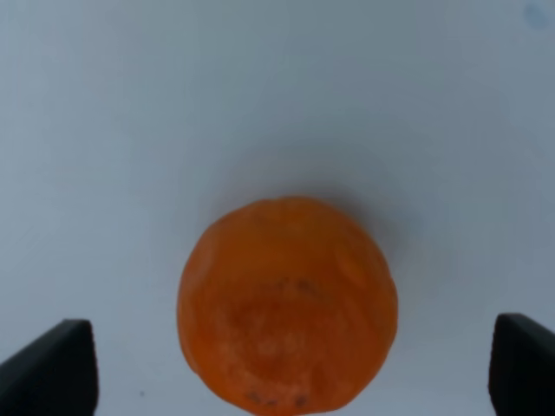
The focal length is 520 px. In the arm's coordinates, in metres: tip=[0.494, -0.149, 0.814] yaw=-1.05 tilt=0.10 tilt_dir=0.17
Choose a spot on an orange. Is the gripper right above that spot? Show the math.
Orange: pixel (288, 304)
Spot straight below the gripper: (285, 273)
Offset right in the picture ≈ 0.001 m
Offset up in the picture ≈ -0.008 m
Picture right, in the arm's axes = (cos(yaw), sin(yaw)) = (cos(-1.05), sin(-1.05)) = (0.498, -0.867)
Picture up, in the arm's axes = (-sin(yaw), cos(yaw)) = (0.867, 0.498)
Move = offset right · picture right + offset up · picture up = 0.001 · (0.498, -0.867) + (-0.008) · (0.867, 0.498) = (-0.006, -0.005) m
New position = tip + move = (0.494, -0.149) + (-0.006, -0.005) = (0.488, -0.154) m
Distance to move = √((-0.006)² + (-0.005)²) = 0.008 m
Lined up (within 0.02 m)? 0.008 < 0.02, so yes
